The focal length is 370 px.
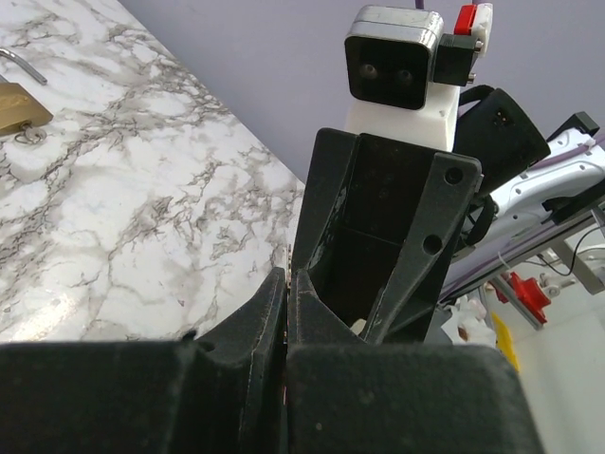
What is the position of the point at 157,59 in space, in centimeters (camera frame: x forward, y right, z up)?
(66.4, -25.8, 29.9)

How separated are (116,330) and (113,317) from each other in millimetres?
13

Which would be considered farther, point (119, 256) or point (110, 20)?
point (110, 20)

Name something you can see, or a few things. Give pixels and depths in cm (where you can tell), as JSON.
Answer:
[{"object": "padlock", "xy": [18, 102], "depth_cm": 40.0}, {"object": "key", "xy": [288, 274]}]

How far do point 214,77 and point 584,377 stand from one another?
270.3cm

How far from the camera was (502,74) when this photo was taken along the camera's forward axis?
2.027 feet

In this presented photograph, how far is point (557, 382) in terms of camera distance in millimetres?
2326

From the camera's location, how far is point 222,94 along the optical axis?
75.6 centimetres

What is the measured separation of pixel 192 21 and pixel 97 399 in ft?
2.653

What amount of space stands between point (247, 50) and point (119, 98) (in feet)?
0.909

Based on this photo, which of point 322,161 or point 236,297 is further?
point 236,297

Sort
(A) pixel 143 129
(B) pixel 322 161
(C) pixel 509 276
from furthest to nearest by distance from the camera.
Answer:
(C) pixel 509 276, (A) pixel 143 129, (B) pixel 322 161

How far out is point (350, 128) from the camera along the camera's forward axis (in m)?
0.202

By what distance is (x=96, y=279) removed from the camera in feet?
1.189

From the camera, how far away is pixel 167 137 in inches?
21.95

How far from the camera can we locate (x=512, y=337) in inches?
111.27

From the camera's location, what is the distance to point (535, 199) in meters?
0.384

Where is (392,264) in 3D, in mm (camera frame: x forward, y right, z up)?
(196, 47, -20)
